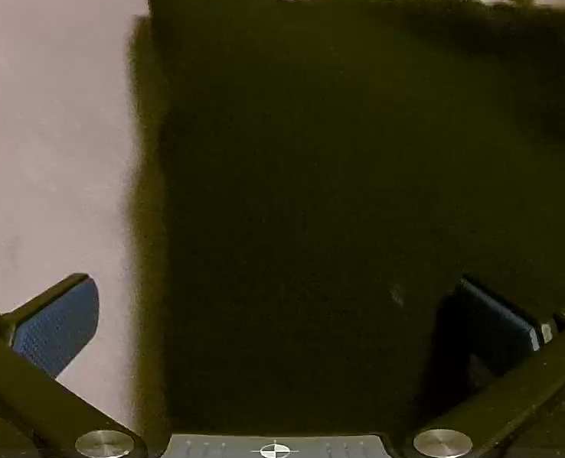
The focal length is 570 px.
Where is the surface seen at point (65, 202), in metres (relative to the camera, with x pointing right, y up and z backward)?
(-0.092, 0.009, -0.230)

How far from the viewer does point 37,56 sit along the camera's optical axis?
268 millimetres

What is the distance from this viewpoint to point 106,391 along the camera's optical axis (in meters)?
0.20

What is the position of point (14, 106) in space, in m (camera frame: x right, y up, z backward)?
(-0.127, 0.055, -0.246)

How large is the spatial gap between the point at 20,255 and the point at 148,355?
0.06m

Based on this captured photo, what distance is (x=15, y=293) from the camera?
0.659 ft

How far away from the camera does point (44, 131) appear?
245 millimetres

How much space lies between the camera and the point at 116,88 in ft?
0.90

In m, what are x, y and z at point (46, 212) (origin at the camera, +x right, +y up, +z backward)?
(-0.098, 0.005, -0.224)

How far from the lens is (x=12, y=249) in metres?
0.21

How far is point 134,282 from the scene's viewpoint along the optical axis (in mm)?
223

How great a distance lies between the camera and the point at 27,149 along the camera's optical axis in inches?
9.31

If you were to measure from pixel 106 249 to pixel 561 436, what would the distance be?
0.20 meters

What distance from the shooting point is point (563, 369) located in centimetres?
8.2
